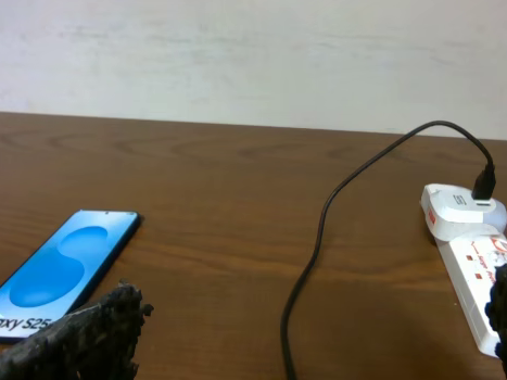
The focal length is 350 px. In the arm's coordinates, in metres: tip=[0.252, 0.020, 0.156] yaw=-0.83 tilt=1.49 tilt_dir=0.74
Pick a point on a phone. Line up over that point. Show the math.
Phone: pixel (49, 287)
Going straight down, the gripper lands: below the image
Error right in the image ≈ -0.208 m
Error up in the image ≈ 0.146 m
Image right, in the arm's axes = (cos(yaw), sin(yaw)) = (cos(-0.83), sin(-0.83)) = (0.675, -0.738)
Image up, in the arm's axes = (-sin(yaw), cos(yaw)) = (0.738, 0.675)
Move = error right × image right + error up × image up = -0.208 × (0.675, -0.738) + 0.146 × (0.738, 0.675) = (-0.033, 0.252) m
New position = tip + move = (0.252, 0.020) + (-0.033, 0.252) = (0.219, 0.272) m
Length of the move = √((-0.033)² + 0.252²) = 0.254 m
Lined up before moving (within 0.02 m)? 0.254 ≥ 0.02, so no
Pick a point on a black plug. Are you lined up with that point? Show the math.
Black plug: pixel (485, 180)
Going straight down, the gripper lands: below the image
Error right in the image ≈ 0.171 m
Error up in the image ≈ 0.221 m
Image right, in the arm's axes = (cos(yaw), sin(yaw)) = (cos(-0.83), sin(-0.83)) = (0.675, -0.738)
Image up, in the arm's axes = (-sin(yaw), cos(yaw)) = (0.738, 0.675)
Move = error right × image right + error up × image up = 0.171 × (0.675, -0.738) + 0.221 × (0.738, 0.675) = (0.279, 0.023) m
New position = tip + move = (0.252, 0.020) + (0.279, 0.023) = (0.531, 0.043) m
Length of the move = √(0.279² + 0.023²) = 0.280 m
Lined up (within 0.02 m)? 0.280 ≥ 0.02, so no
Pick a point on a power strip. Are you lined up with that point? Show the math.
Power strip: pixel (466, 222)
Going straight down, the gripper lands: below the image
Error right in the image ≈ 0.151 m
Error up in the image ≈ 0.198 m
Image right, in the arm's axes = (cos(yaw), sin(yaw)) = (cos(-0.83), sin(-0.83)) = (0.675, -0.738)
Image up, in the arm's axes = (-sin(yaw), cos(yaw)) = (0.738, 0.675)
Move = error right × image right + error up × image up = 0.151 × (0.675, -0.738) + 0.198 × (0.738, 0.675) = (0.248, 0.022) m
New position = tip + move = (0.252, 0.020) + (0.248, 0.022) = (0.500, 0.042) m
Length of the move = √(0.248² + 0.022²) = 0.249 m
Lined up (within 0.02 m)? 0.249 ≥ 0.02, so no
